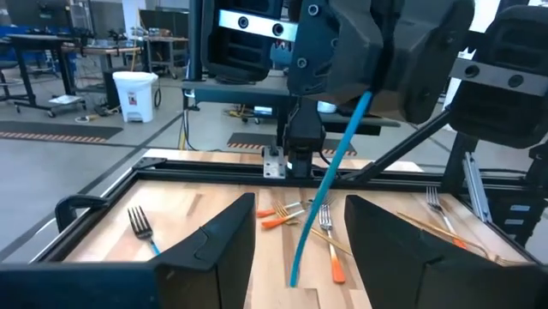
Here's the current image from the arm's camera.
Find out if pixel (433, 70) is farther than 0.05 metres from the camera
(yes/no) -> yes
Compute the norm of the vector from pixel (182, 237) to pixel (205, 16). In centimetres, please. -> roughly 38.3 centimetres
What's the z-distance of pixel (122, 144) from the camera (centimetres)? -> roughly 293.5 centimetres
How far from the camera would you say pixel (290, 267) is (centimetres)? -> roughly 41.0 centimetres
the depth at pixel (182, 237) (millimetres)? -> roughly 453 millimetres
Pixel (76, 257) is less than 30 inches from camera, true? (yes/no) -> yes
